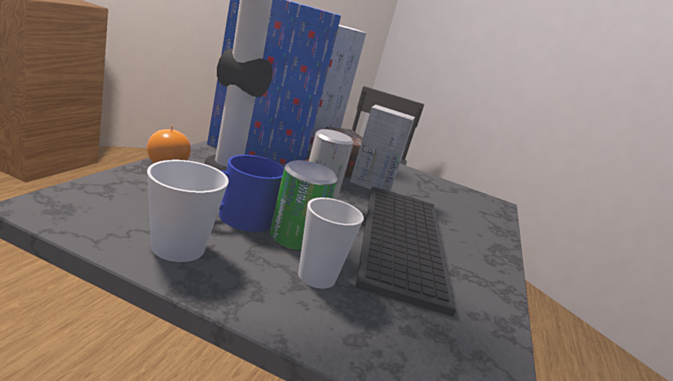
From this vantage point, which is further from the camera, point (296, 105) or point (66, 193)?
point (296, 105)

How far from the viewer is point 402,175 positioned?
3.513 feet

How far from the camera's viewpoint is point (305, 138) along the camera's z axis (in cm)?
91.5

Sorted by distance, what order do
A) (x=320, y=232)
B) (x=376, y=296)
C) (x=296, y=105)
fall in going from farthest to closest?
(x=296, y=105)
(x=376, y=296)
(x=320, y=232)

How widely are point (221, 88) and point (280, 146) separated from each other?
160 millimetres

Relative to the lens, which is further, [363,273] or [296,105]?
[296,105]

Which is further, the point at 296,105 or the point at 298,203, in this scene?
the point at 296,105

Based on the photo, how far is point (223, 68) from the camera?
69.4cm

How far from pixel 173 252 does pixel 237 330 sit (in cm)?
13.4

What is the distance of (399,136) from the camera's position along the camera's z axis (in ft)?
2.88

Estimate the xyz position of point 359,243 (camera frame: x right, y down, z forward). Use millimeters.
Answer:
(36, 81, 698)

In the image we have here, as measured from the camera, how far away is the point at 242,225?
0.64m

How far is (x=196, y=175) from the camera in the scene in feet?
1.86

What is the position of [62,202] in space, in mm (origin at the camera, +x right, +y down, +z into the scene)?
(-356, 16, 587)

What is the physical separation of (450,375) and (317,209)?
0.24m

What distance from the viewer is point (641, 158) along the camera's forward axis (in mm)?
2377

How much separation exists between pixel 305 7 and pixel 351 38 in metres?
0.18

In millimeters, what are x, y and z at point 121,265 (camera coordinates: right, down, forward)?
(-238, 83, 502)

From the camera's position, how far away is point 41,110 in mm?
2371

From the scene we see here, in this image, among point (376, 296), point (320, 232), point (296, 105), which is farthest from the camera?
point (296, 105)

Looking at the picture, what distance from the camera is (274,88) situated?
34.58 inches

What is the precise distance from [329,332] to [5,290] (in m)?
1.75

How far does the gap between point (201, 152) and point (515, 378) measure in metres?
0.66
